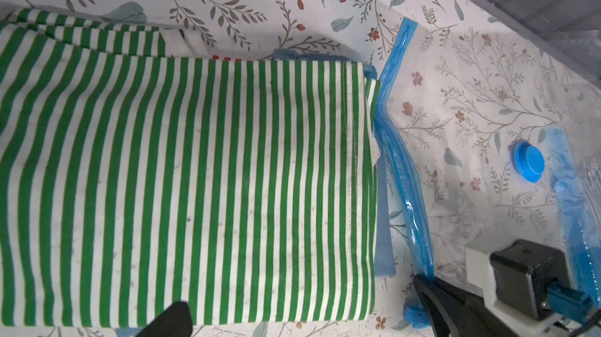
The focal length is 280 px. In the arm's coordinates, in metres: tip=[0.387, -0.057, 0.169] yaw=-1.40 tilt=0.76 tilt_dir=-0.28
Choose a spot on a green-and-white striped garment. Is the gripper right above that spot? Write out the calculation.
Green-and-white striped garment: at (142, 179)
Where the gripper would land: (266, 267)
Error right in the picture: about -0.078 m
Error up in the picture: about 0.053 m
Picture right, in the arm's axes = (cos(yaw), sin(yaw)) = (cos(-1.40), sin(-1.40)) = (0.170, -0.985)
Picture up, in the arm's axes = (-sin(yaw), cos(yaw)) = (0.985, 0.170)
Move = error right * picture right + error up * picture up = -0.078 * (0.170, -0.985) + 0.053 * (0.985, 0.170) = (0.039, 0.086) m
Goal = tip + move = (0.387, -0.057) + (0.039, 0.086) = (0.426, 0.029) m
Distance to move = sqrt(0.039^2 + 0.086^2) = 0.094 m
Lined up (within 0.02 m)? 0.094 >= 0.02, so no
